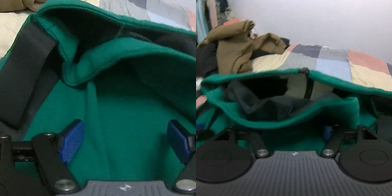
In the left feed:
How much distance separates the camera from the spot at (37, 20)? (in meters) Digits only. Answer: 0.149
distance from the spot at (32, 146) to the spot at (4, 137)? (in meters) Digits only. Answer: 0.016
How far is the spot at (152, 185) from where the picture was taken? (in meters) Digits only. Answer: 0.063
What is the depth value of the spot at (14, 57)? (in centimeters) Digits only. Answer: 14.6
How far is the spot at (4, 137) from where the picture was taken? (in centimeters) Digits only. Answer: 9.9
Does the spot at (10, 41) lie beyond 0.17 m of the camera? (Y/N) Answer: Y
